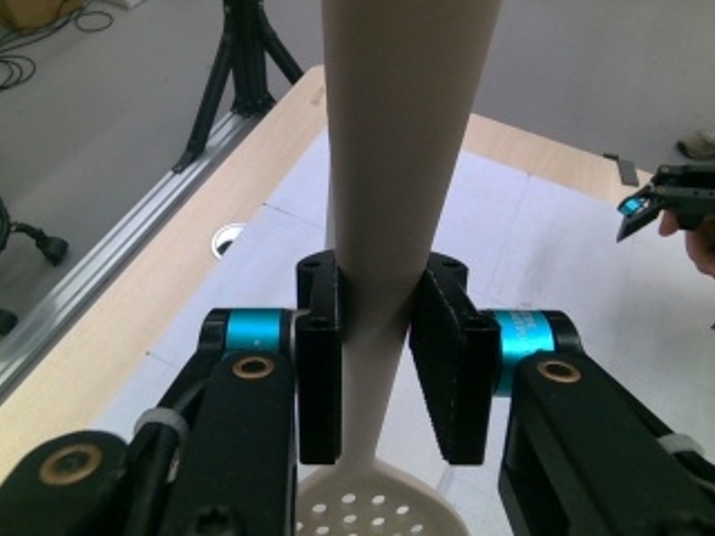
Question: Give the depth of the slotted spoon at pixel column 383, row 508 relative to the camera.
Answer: Around 0.172 m.

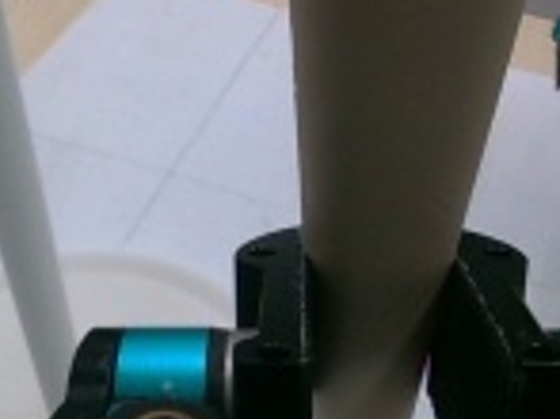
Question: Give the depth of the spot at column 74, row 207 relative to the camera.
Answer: Around 0.485 m.

